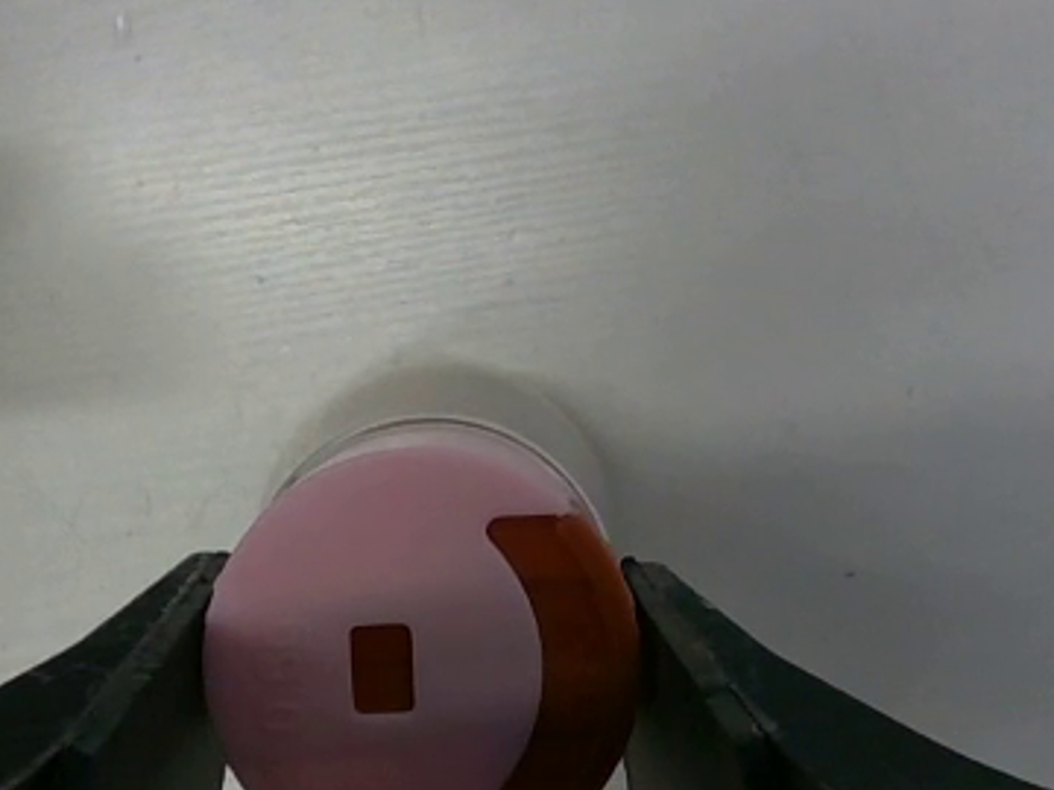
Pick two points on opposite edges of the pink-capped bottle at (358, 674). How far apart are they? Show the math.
Real span ≈ 4.5 cm
Edge pixels: (215, 722), (623, 586)
Span in pixels = √((623 − 215)² + (722 − 586)²) = 430 px
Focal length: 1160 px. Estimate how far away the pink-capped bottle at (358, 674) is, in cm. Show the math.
Depth = focal length × real span ÷ span in pixels = 1160 × 4.5 ÷ 430 = 12.1 cm
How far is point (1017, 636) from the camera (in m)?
0.215
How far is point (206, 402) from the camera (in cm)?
23.1
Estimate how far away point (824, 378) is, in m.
0.216
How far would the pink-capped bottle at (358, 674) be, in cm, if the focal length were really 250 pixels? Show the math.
Depth = focal length × real span ÷ span in pixels = 250 × 4.5 ÷ 430 = 2.6 cm
